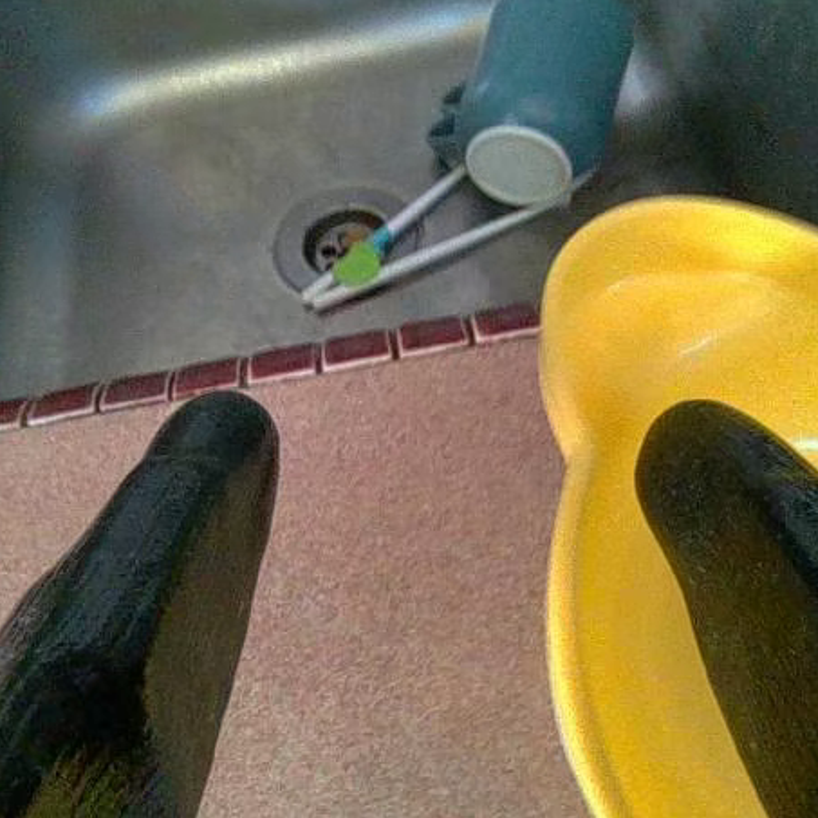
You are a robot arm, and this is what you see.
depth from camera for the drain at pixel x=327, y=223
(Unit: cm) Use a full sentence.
The drain at pixel x=327, y=223 appears at a camera distance of 41.7 centimetres.
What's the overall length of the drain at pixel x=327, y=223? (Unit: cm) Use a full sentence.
The physical length of the drain at pixel x=327, y=223 comes to roughly 7.0 centimetres.
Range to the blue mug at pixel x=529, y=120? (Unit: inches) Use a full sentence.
The blue mug at pixel x=529, y=120 has a depth from the camera of 13.4 inches.
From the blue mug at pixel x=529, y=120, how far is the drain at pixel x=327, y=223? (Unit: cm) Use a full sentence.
As the crow flies, the blue mug at pixel x=529, y=120 to the drain at pixel x=327, y=223 is 13.2 centimetres.
